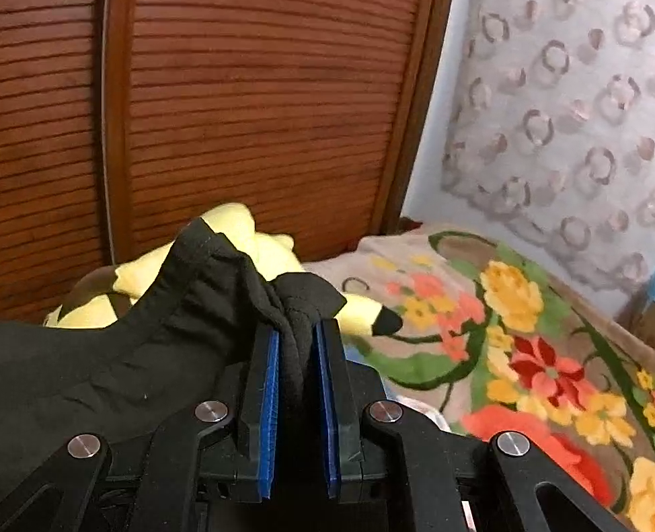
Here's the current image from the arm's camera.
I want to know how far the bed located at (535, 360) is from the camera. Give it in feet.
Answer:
2.5
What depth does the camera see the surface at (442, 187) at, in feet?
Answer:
6.8
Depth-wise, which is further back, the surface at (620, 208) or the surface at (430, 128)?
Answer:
surface at (430, 128)
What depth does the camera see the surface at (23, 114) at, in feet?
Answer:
1.6
